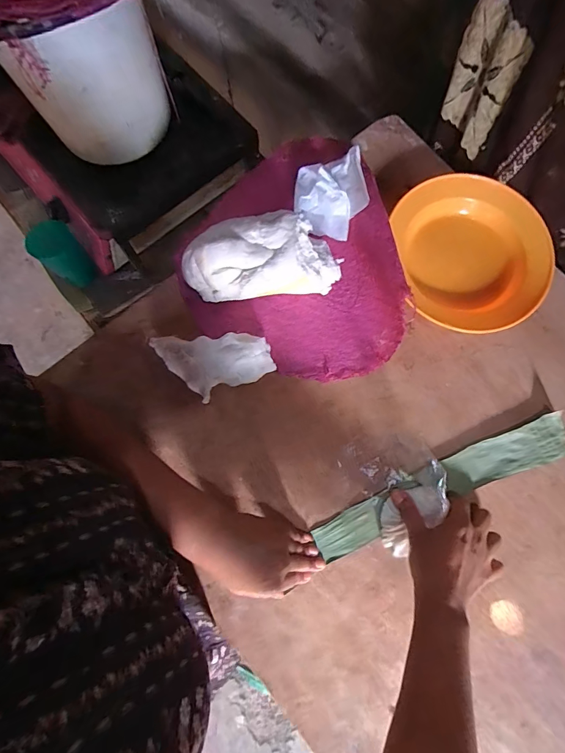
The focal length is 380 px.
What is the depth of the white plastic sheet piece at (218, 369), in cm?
46.8
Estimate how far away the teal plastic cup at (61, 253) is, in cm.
68.6
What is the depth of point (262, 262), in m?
0.435
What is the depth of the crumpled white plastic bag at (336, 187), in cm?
50.4
